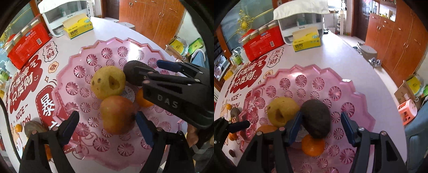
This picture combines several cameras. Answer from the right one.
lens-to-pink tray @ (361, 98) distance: 12 centimetres
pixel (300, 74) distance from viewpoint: 18 centimetres
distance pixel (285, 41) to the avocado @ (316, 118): 49 centimetres
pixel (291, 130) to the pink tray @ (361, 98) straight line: 11 centimetres
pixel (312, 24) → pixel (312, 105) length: 45 centimetres
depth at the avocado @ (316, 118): 12 centimetres
